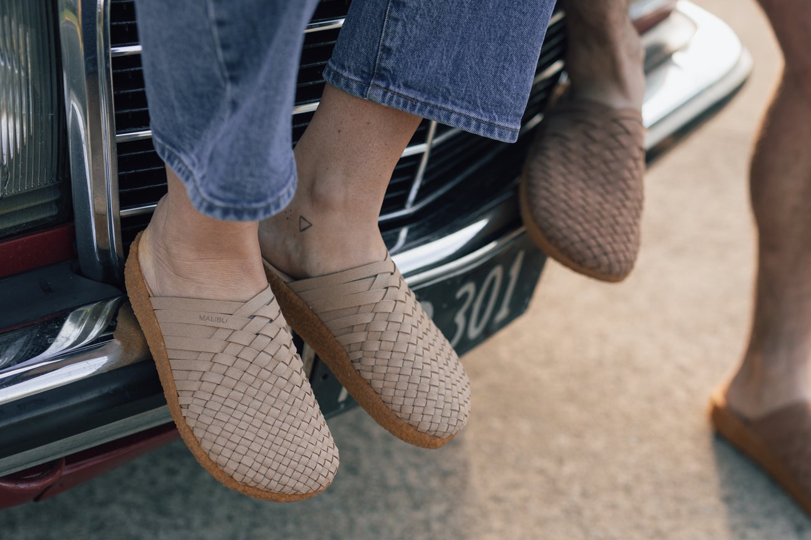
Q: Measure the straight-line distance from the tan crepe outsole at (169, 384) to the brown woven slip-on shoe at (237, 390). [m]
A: ~0.048 m.
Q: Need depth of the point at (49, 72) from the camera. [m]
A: ~0.998 m.
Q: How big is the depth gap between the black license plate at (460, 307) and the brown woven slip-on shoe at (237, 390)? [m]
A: ~0.191 m.
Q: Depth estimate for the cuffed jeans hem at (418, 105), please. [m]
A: ~1.026 m.
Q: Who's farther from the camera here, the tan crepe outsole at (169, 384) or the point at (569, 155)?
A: The point at (569, 155).
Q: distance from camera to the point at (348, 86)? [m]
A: ~1.023 m.
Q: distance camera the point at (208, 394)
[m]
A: ~1.002 m.
